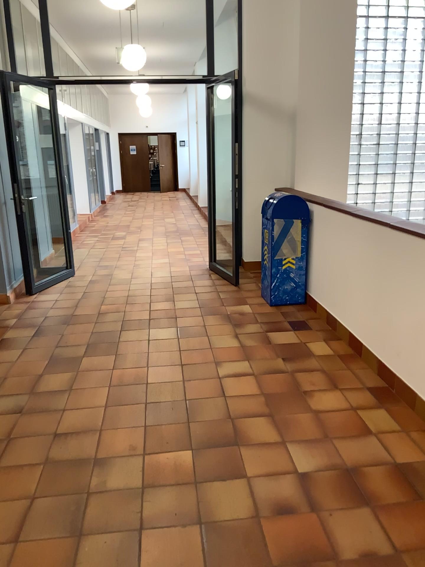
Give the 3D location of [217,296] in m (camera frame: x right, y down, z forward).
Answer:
(0.06, 0.20, 4.91)

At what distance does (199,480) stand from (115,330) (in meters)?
2.04

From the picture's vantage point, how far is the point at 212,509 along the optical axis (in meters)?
2.04

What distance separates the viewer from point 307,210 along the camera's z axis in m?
4.41

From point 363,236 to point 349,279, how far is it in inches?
16.5

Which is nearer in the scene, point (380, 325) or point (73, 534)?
point (73, 534)

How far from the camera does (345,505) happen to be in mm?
2053

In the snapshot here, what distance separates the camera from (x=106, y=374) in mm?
3268

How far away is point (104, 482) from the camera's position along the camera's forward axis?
2213 millimetres

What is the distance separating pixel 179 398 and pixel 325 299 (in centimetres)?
189

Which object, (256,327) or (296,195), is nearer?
(256,327)

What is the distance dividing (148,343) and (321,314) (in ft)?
5.32

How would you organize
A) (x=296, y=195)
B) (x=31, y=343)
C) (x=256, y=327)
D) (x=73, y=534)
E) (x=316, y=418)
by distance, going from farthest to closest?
(x=296, y=195)
(x=256, y=327)
(x=31, y=343)
(x=316, y=418)
(x=73, y=534)

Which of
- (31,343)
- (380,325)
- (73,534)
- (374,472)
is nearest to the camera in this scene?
(73,534)

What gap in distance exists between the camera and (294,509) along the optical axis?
2.03 m

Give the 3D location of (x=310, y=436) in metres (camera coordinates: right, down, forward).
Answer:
(0.53, 0.86, 2.53)

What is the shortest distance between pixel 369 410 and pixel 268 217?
7.68ft

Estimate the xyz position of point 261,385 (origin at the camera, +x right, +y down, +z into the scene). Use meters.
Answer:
(0.33, 0.71, 3.09)

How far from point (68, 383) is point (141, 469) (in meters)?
1.07

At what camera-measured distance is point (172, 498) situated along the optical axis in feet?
6.91

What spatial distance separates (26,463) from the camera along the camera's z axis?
7.75 feet

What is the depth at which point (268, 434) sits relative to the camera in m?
2.56
